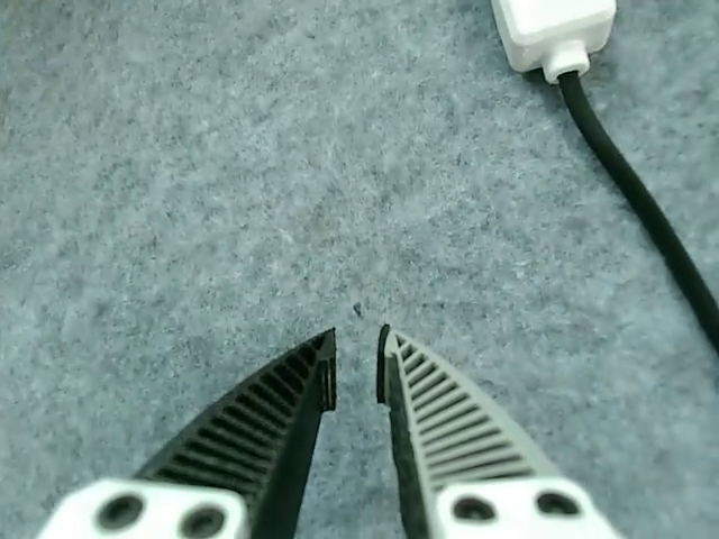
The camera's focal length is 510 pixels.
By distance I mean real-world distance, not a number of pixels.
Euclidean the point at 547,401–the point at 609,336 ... 2.4 cm
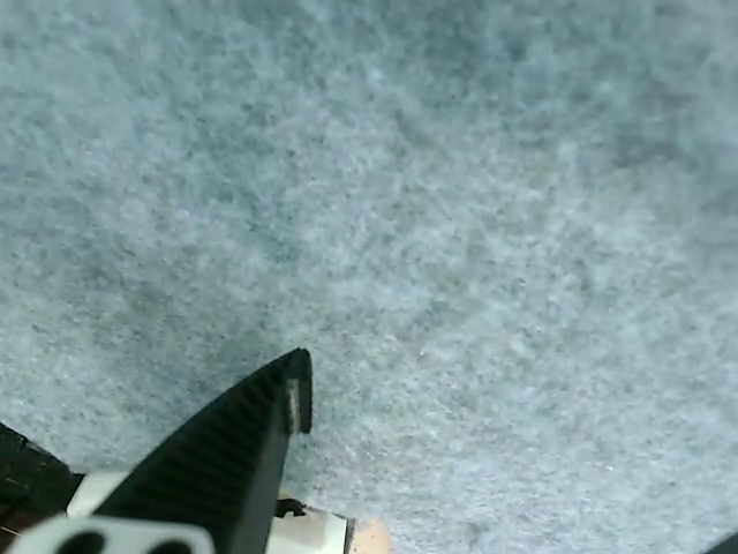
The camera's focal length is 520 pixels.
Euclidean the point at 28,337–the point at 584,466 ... 18.0 cm
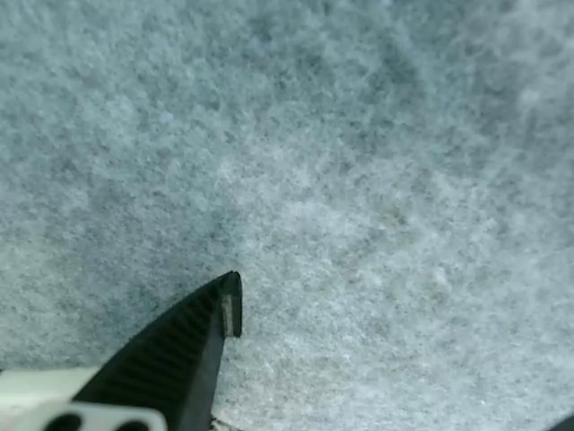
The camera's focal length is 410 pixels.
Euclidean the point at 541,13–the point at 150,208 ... 11.3 cm
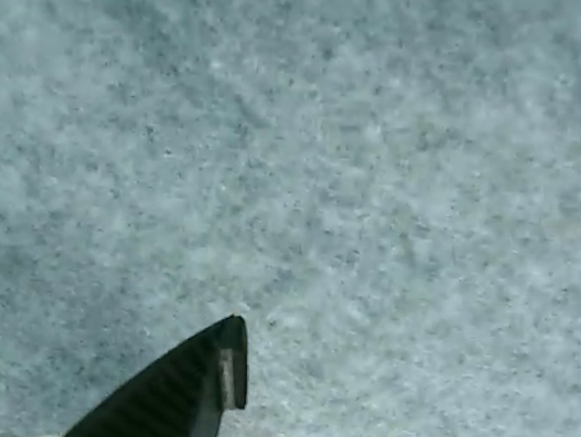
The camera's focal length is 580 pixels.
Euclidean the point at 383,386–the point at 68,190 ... 11.2 cm
